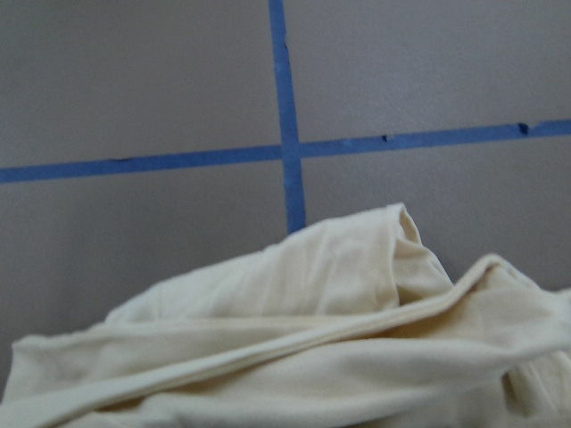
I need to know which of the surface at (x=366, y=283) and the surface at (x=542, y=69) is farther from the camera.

surface at (x=542, y=69)

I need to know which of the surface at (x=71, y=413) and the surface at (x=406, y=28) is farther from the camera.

surface at (x=406, y=28)

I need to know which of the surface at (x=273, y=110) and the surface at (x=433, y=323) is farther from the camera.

surface at (x=273, y=110)

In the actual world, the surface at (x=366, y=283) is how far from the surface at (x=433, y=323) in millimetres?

33

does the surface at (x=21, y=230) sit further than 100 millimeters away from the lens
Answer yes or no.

yes

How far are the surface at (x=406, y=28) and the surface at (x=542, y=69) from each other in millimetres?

84

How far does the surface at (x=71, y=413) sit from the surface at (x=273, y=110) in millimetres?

177

